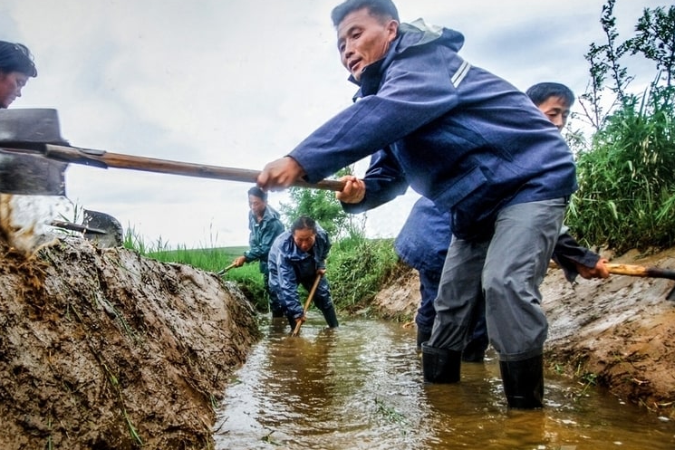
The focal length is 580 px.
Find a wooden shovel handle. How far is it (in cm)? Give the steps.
Location: (168, 167)
Edges: (45, 152), (342, 187)
Size in the image = √((342 - 45)² + (187 - 152)²) = 299 px
Physical size ≈ 88.2 cm
Distance from the camera = focal length · physical size / size in the image = 580 · 88.2 / 299 = 171.1 cm
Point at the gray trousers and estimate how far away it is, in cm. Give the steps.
Location: (501, 282)
Edges: (460, 349), (542, 200)
Size in the image = √((542 - 460)² + (349 - 200)²) = 170 px
Physical size ≈ 50.9 cm
Distance from the camera = focal length · physical size / size in the image = 580 · 50.9 / 170 = 173.7 cm
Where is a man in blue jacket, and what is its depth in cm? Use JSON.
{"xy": [455, 172], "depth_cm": 184.2}
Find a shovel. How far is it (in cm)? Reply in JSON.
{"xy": [47, 155], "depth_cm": 159.4}
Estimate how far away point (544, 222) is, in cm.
173.0
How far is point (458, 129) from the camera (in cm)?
178.4
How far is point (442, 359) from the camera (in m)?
2.142
